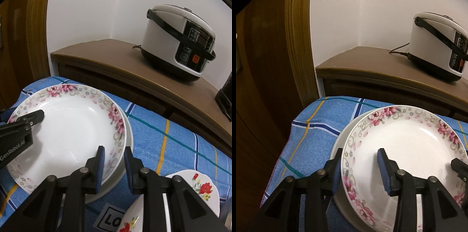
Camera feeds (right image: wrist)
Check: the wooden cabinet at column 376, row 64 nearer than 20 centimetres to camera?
no

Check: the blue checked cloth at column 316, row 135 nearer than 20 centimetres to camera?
yes

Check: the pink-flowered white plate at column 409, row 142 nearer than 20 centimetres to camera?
yes

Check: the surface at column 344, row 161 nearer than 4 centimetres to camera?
no

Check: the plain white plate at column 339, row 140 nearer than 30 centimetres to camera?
yes

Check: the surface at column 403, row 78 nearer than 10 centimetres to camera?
no

